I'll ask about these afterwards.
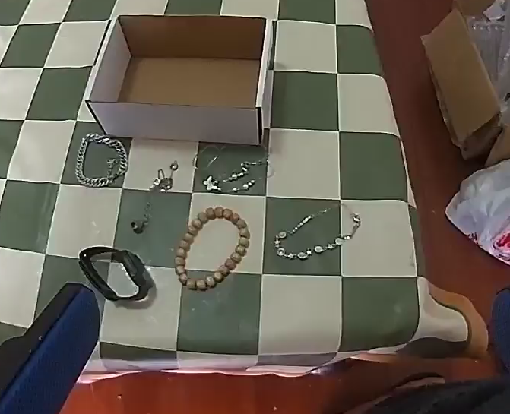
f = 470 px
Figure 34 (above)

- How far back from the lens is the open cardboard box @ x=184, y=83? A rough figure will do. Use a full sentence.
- The open cardboard box @ x=184, y=83 lies at roughly 52 centimeters from the camera.
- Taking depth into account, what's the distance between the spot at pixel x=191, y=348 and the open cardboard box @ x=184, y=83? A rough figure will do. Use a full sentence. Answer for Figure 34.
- The actual distance between the spot at pixel x=191, y=348 and the open cardboard box @ x=184, y=83 is close to 29 centimeters.
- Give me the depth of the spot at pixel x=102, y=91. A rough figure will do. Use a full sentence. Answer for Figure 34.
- The spot at pixel x=102, y=91 sits 46 centimeters from the camera.
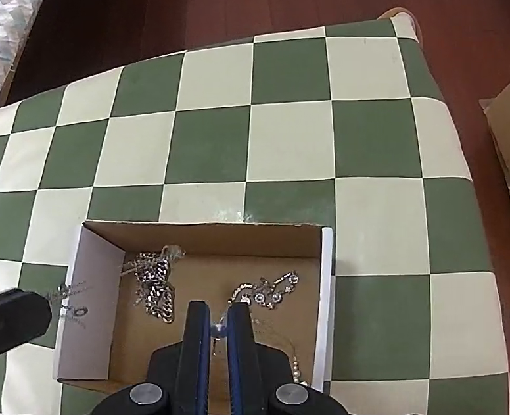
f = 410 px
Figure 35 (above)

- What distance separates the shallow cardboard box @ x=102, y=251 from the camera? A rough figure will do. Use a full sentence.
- The camera sees the shallow cardboard box @ x=102, y=251 at a depth of 30 centimeters.
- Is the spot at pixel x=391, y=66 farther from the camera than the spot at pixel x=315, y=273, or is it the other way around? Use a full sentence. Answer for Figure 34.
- Out of the spot at pixel x=391, y=66 and the spot at pixel x=315, y=273, the one further from the camera is the spot at pixel x=391, y=66.
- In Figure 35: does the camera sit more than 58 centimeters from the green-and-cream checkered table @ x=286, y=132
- no
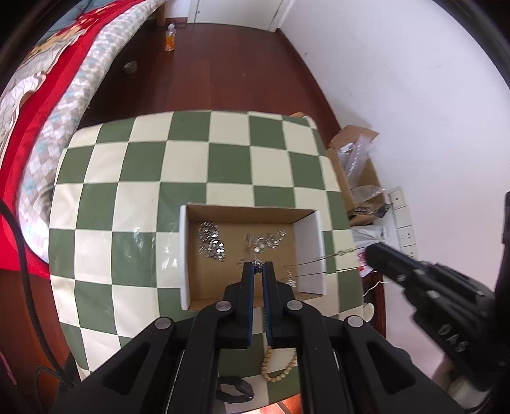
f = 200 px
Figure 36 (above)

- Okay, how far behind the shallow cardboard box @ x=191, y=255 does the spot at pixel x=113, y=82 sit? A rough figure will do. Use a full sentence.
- With the shallow cardboard box @ x=191, y=255 set to zero depth, the spot at pixel x=113, y=82 sits at 46 centimeters.
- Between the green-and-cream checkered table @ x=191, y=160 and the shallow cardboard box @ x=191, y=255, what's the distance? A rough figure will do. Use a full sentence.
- The green-and-cream checkered table @ x=191, y=160 and the shallow cardboard box @ x=191, y=255 sit about 15 centimeters from each other.
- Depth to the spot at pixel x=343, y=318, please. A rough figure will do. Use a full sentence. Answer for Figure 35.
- Looking through the camera, the spot at pixel x=343, y=318 is about 28 centimeters away.
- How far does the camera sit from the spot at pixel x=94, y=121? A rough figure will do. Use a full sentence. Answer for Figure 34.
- The depth of the spot at pixel x=94, y=121 is 50 centimeters.
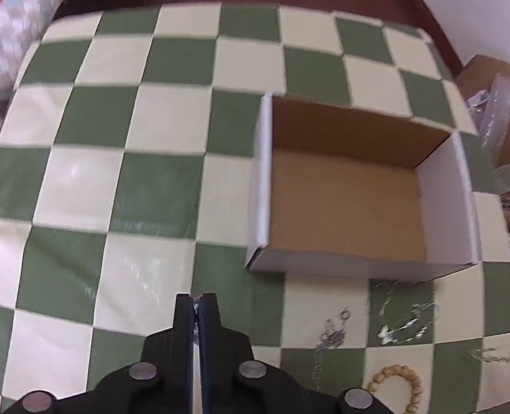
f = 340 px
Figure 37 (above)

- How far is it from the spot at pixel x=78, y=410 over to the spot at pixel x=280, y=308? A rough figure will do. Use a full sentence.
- The Euclidean distance from the spot at pixel x=78, y=410 to the spot at pixel x=280, y=308 measures 21 centimeters.
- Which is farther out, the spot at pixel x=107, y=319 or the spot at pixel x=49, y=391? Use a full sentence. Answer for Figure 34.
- Of the two, the spot at pixel x=107, y=319 and the spot at pixel x=49, y=391, the farther is the spot at pixel x=107, y=319.
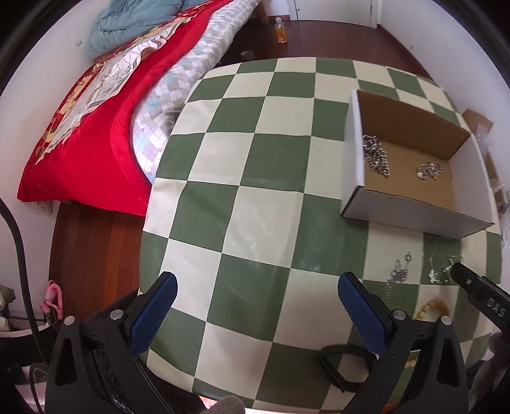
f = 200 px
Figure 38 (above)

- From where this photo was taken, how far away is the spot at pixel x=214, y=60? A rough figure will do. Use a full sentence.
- The spot at pixel x=214, y=60 sits 40 centimeters from the camera.
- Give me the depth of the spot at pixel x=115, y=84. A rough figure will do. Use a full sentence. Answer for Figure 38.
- Relative to the camera, the spot at pixel x=115, y=84 sits at a depth of 38 centimeters.
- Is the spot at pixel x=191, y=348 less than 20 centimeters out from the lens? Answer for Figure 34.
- no
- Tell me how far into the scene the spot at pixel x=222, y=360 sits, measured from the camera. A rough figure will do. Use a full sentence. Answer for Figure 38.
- The depth at the spot at pixel x=222, y=360 is 17 centimeters.
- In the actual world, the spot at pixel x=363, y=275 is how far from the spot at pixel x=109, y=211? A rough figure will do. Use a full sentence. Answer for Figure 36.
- The vector from the spot at pixel x=363, y=275 to the spot at pixel x=109, y=211 has a length of 96 centimeters.
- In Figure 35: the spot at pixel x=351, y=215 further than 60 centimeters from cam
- no
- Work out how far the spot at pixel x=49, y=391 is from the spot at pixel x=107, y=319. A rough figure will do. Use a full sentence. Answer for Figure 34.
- In the real scene, the spot at pixel x=49, y=391 and the spot at pixel x=107, y=319 are separated by 35 centimeters, point to point.
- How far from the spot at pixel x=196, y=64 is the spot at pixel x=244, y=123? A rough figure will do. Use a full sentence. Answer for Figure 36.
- Going straight from the spot at pixel x=244, y=123 to the spot at pixel x=196, y=64 covers 103 centimeters.
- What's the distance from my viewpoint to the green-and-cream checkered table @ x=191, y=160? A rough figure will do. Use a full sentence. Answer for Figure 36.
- The green-and-cream checkered table @ x=191, y=160 has a depth from the camera of 30 centimeters.
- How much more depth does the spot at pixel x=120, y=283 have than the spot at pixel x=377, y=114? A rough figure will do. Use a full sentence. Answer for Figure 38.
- How much farther the spot at pixel x=120, y=283 is than the spot at pixel x=377, y=114 from the camera: 54 centimeters.
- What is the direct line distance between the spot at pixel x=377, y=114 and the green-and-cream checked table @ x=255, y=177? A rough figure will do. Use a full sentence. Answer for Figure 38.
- A string stretched from the spot at pixel x=377, y=114 to the green-and-cream checked table @ x=255, y=177 would measure 16 centimeters.
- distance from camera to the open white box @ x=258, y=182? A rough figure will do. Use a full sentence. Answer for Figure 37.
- The estimated depth of the open white box @ x=258, y=182 from the camera is 23 centimeters.
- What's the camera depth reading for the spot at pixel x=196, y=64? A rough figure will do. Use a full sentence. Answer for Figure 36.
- The distance from the camera to the spot at pixel x=196, y=64 is 92 centimeters.
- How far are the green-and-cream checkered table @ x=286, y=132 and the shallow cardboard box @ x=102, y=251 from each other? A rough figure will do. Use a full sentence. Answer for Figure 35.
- The shallow cardboard box @ x=102, y=251 lies at a distance from the green-and-cream checkered table @ x=286, y=132 of about 18 centimeters.
